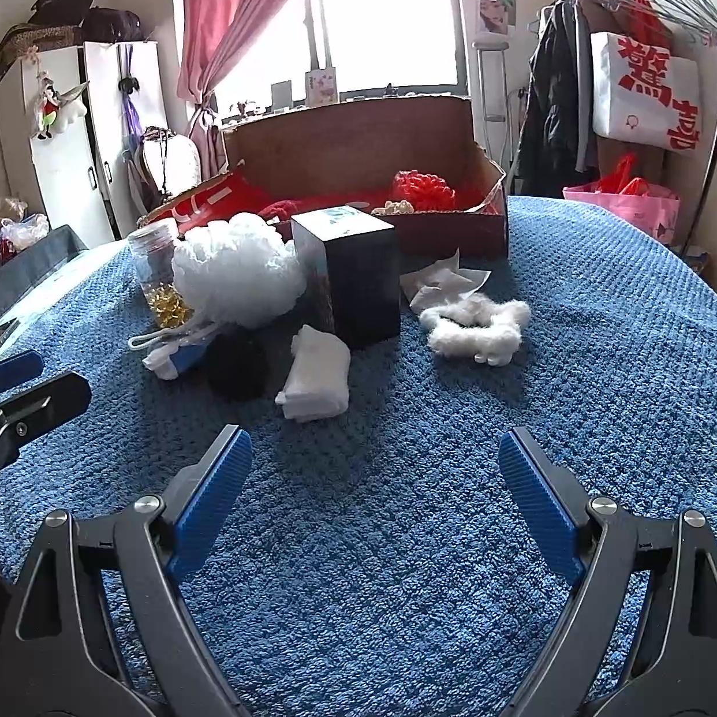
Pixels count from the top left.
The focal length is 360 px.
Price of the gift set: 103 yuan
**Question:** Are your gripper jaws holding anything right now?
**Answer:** No, they're empty.

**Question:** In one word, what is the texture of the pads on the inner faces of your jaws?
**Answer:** Ridged

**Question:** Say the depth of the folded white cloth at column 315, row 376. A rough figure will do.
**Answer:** 6 in

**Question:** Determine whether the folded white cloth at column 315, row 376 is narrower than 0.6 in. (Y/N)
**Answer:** N

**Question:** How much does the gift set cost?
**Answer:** 103 yuan

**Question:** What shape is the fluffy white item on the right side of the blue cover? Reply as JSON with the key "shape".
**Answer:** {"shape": "ring"}

